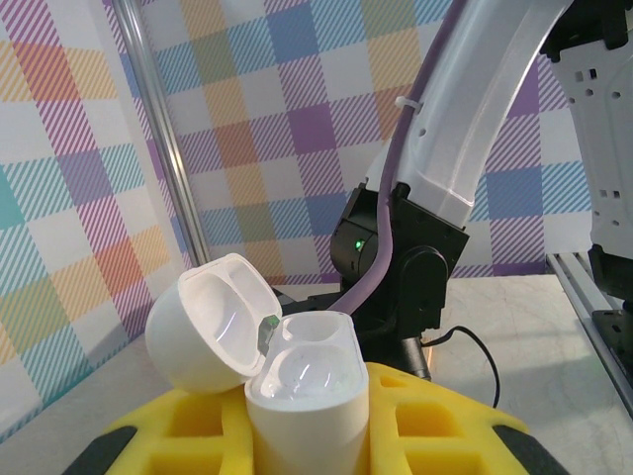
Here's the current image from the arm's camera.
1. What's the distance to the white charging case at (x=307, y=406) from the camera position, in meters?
0.056
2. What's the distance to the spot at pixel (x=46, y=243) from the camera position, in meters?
0.617
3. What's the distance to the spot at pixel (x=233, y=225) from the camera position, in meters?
0.906
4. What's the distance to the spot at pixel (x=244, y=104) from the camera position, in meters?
0.797
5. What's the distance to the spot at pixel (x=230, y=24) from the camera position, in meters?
0.750
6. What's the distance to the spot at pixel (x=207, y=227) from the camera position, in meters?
0.931
